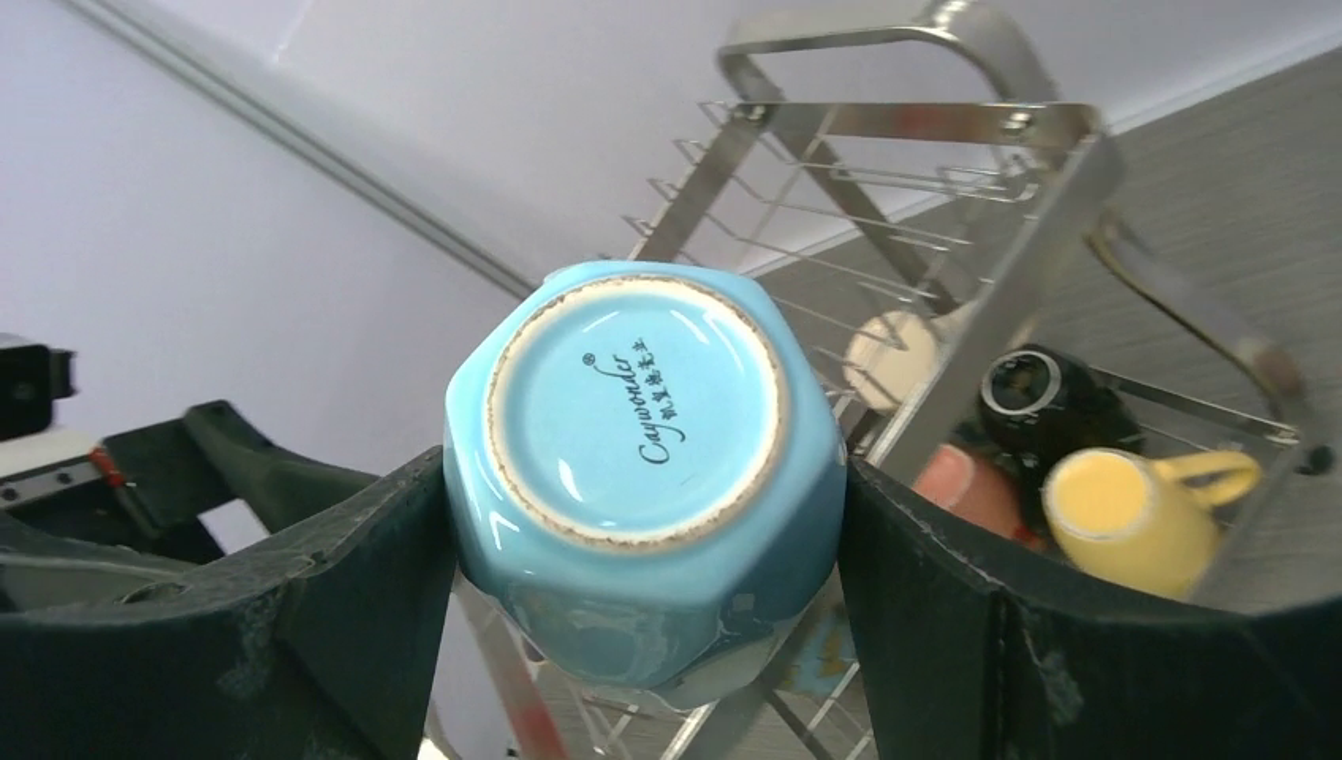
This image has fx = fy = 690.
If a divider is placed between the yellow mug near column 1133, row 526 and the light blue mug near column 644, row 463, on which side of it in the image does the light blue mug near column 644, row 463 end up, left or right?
left
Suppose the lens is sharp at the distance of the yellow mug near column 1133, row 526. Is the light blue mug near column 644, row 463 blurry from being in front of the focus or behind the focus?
in front of the focus
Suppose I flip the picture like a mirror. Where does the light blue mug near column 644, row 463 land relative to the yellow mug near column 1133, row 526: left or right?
right
